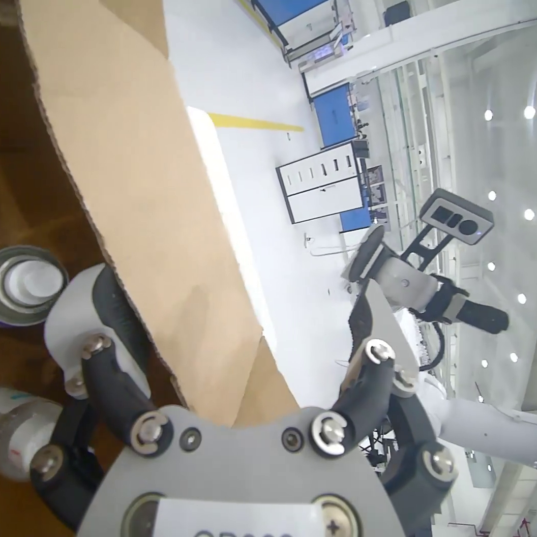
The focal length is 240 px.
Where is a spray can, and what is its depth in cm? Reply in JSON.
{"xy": [14, 286], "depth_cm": 11.4}
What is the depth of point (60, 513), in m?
0.054
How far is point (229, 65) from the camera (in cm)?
217.2
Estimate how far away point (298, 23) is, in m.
3.447
